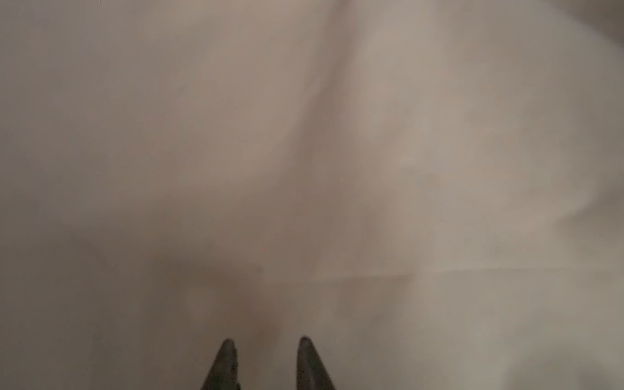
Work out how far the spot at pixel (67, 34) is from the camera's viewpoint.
From where the picture was taken, the spot at pixel (67, 34) is about 12.4 cm away.
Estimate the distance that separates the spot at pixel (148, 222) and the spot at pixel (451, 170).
The spot at pixel (148, 222) and the spot at pixel (451, 170) are 12.9 cm apart.
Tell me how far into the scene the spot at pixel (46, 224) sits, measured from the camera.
The depth of the spot at pixel (46, 224) is 11.4 cm.
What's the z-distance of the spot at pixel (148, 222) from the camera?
Looking through the camera, the spot at pixel (148, 222) is about 12.4 cm away.
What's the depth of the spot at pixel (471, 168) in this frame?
In camera coordinates, the spot at pixel (471, 168) has a depth of 13.9 cm.
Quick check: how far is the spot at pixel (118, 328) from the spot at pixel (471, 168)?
Between the spot at pixel (118, 328) and the spot at pixel (471, 168), the distance is 15.7 cm.
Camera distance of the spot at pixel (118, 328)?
The spot at pixel (118, 328) is at a depth of 11.7 cm.
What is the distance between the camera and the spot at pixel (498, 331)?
The spot at pixel (498, 331) lies at roughly 13.2 cm from the camera.
